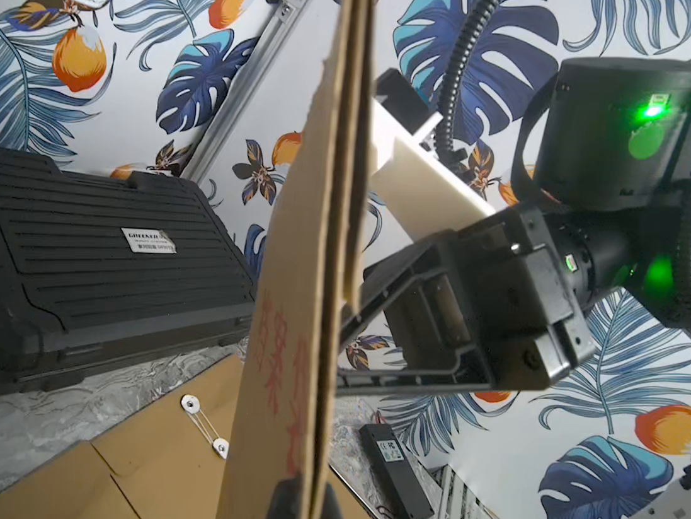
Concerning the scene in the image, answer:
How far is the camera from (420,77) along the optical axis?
0.717 metres

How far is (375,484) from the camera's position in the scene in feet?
2.093

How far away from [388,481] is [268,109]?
0.646 metres

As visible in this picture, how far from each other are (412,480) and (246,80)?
0.715 metres

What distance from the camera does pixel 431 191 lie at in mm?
209

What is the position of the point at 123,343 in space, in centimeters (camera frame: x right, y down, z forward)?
(-23.4, 8.2, 42.2)

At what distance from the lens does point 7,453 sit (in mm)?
340

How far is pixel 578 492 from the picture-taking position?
2.444 ft

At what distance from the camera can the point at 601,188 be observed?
21.3 cm

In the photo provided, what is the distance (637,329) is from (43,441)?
0.777m

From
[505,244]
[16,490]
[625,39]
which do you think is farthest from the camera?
[625,39]

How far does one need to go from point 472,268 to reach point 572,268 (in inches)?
2.34

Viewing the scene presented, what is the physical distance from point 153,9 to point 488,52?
1.607ft

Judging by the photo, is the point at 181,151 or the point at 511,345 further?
the point at 181,151

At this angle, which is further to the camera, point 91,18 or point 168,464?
point 91,18

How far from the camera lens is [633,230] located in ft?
0.767

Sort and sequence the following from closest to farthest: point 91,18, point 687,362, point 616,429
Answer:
point 91,18 < point 687,362 < point 616,429

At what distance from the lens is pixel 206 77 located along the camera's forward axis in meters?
0.740

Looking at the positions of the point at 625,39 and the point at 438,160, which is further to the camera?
the point at 625,39

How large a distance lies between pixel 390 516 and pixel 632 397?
410mm

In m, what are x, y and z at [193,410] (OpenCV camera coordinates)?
(-0.189, 0.173, 0.499)

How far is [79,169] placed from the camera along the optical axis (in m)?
0.649

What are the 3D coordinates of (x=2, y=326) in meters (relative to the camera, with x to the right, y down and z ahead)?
(-0.297, 0.055, 0.338)
